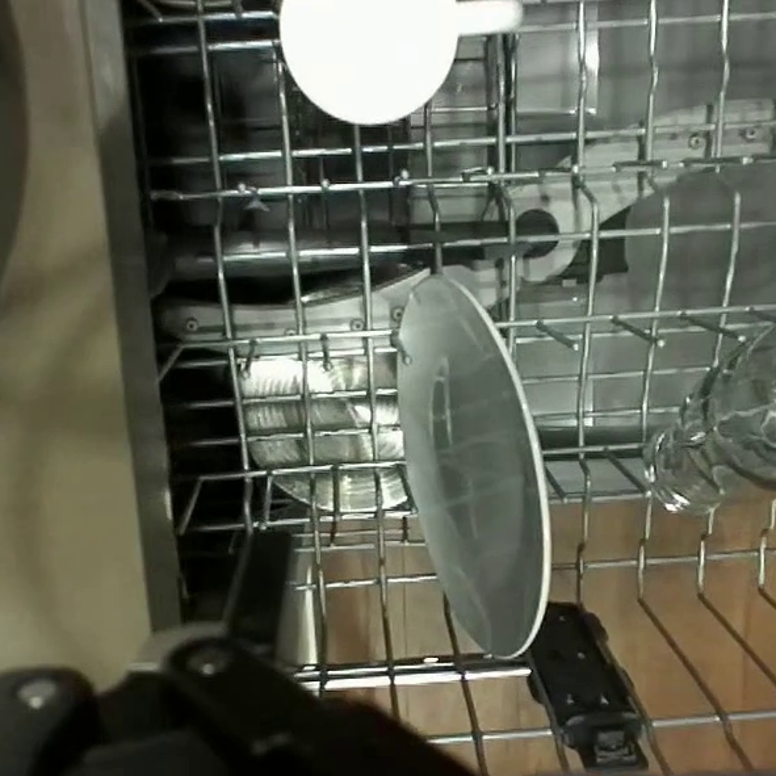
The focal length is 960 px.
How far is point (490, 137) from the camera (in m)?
0.558
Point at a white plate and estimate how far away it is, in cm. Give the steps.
Pixel: (465, 422)
Opposite edges: (434, 276), (514, 656)
Apparent size = sqrt((514 - 434)**2 + (656 - 276)**2) = 388 px
Real size ~ 19.4 cm
Depth = focal length * real size / apparent size = 960 * 19.4 / 388 = 48.0 cm
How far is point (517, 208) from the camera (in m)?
0.577
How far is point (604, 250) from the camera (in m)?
0.589
